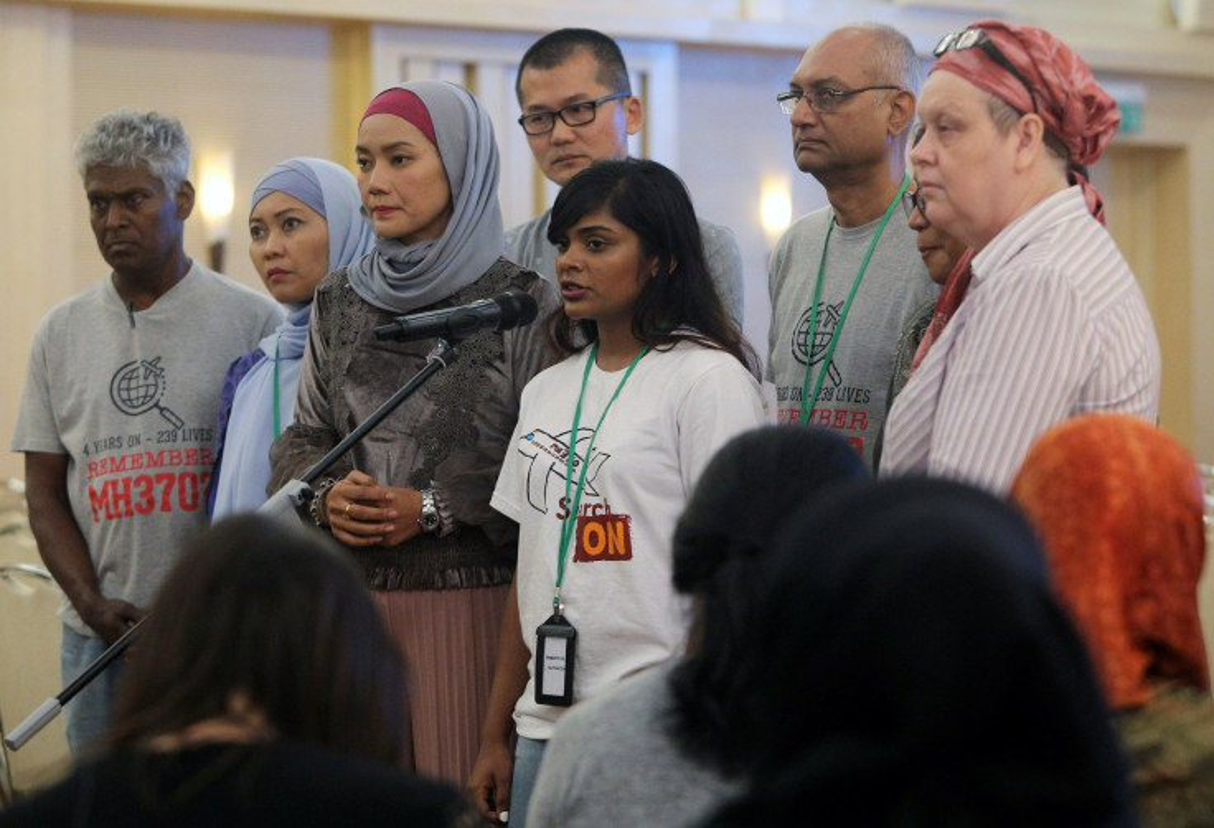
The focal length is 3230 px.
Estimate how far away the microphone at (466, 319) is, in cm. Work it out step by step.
Opposite edges: (380, 340), (537, 303)
Real span parallel to the image plane ≈ 27.5 cm
Span in the image = √((537 − 380)² + (340 − 303)²) = 161 px
Distance from the camera = focal length × real span / span in the image = 3230 × 27.5 / 161 = 551.7 cm
